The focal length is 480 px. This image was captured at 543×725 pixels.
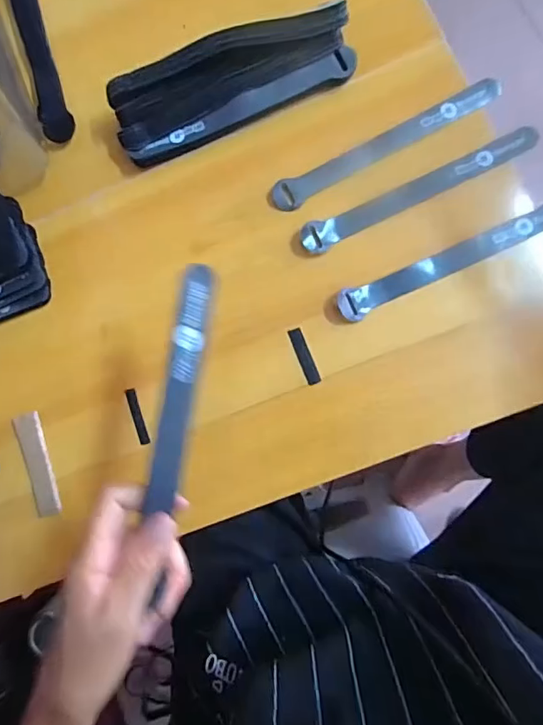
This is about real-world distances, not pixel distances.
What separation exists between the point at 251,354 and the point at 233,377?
0.024 meters

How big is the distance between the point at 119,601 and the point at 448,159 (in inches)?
15.58

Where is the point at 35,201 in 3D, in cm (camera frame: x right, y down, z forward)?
(-21.2, -14.4, 40.2)

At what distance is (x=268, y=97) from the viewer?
1.318ft

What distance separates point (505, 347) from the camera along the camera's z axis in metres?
0.388

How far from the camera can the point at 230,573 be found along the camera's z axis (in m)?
0.430

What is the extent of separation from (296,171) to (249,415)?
0.680 feet

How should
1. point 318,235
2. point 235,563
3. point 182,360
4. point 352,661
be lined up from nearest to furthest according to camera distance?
point 182,360 < point 352,661 < point 318,235 < point 235,563

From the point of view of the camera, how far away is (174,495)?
28.3 centimetres

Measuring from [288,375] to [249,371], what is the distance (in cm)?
3.1

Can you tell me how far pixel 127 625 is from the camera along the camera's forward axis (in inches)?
10.42

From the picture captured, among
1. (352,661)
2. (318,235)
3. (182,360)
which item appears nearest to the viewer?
(182,360)

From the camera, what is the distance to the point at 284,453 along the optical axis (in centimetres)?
39.3

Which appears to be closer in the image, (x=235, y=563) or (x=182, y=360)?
(x=182, y=360)

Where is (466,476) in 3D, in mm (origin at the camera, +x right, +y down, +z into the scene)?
(250, 147, 687)

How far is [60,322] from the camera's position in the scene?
409mm

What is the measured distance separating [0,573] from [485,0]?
3.889ft

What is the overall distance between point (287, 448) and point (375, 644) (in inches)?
5.72

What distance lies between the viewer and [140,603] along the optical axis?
0.880 ft

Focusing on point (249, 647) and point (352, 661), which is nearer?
point (352, 661)

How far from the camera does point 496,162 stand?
1.326 feet

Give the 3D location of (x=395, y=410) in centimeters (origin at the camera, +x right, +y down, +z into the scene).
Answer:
(9.1, 3.5, 38.6)

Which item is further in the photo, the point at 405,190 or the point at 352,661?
the point at 405,190
